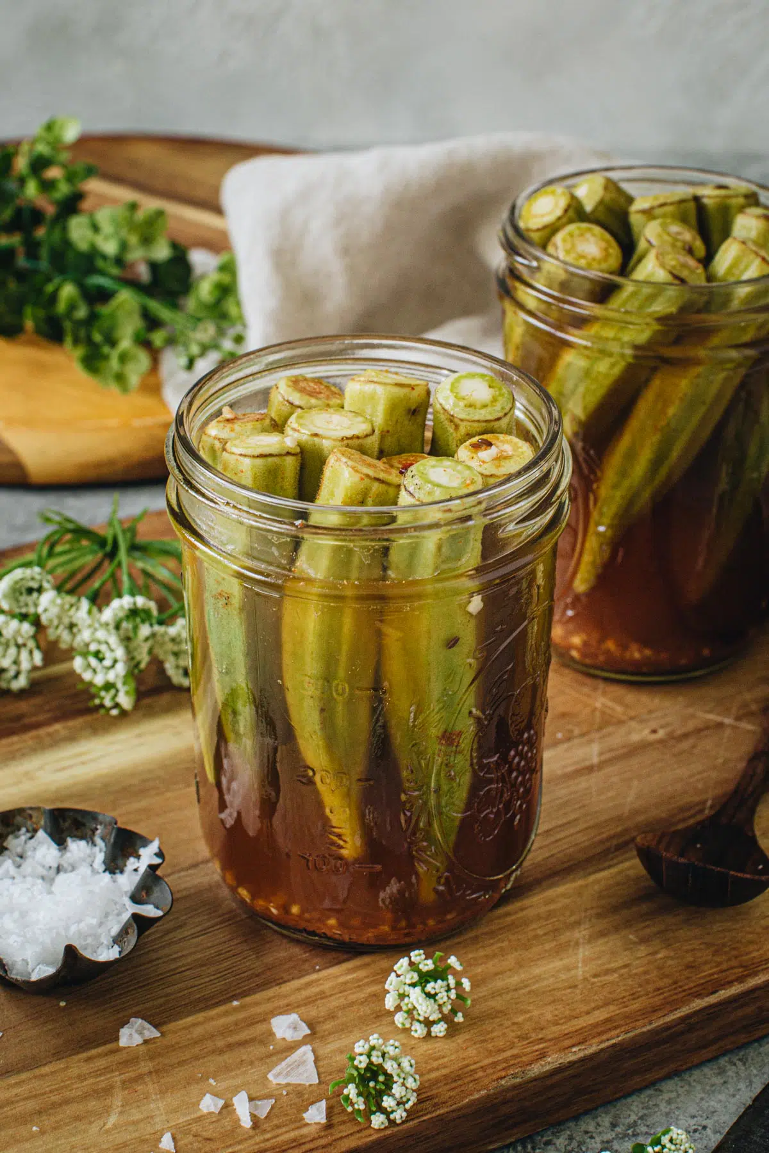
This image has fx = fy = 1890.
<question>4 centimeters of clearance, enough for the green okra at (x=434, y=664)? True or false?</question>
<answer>True</answer>
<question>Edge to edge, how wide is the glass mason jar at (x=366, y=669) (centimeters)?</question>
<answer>About 8.1 centimeters</answer>
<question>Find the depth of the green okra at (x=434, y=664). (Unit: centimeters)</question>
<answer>About 42.1 centimeters</answer>
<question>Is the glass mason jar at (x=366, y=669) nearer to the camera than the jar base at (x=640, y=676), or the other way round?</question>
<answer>The glass mason jar</answer>
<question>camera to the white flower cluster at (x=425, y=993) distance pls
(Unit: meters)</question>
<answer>About 0.450 meters</answer>
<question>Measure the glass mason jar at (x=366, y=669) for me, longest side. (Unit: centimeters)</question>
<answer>About 14.0 centimeters</answer>
